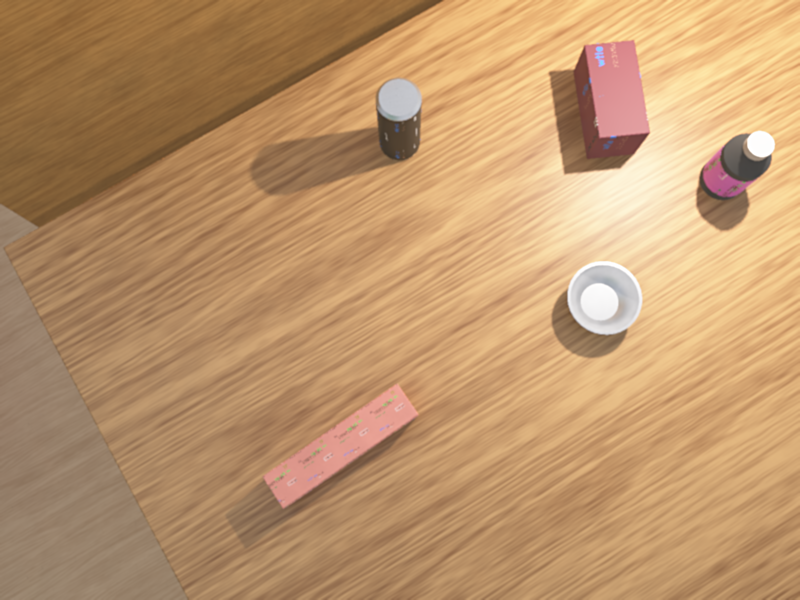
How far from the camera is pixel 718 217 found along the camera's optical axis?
3.368ft

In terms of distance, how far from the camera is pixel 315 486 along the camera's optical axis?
0.945 metres

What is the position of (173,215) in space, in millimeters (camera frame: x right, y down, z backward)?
(-290, -108, -1035)

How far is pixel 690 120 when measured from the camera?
1052 mm

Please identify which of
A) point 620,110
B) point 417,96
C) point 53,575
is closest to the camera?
point 417,96

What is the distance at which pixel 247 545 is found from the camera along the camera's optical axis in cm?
95.6

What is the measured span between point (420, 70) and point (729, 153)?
0.402 meters

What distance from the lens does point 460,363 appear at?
0.995m

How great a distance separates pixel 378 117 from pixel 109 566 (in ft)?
4.530

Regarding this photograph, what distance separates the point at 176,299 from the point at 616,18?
68.7 centimetres

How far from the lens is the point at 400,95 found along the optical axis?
0.919 metres

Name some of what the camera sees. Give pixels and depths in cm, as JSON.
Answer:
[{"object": "box", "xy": [611, 99], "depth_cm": 98.3}, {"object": "can", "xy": [399, 118], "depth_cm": 91.6}]

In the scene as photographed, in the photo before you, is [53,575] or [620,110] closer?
[620,110]

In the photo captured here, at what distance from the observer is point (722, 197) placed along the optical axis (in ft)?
3.348

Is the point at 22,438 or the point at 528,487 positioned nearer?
the point at 528,487

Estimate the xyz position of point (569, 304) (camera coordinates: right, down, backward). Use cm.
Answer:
(20.5, 0.5, -97.5)

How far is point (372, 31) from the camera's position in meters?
1.311

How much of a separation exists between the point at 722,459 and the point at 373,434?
1.380ft
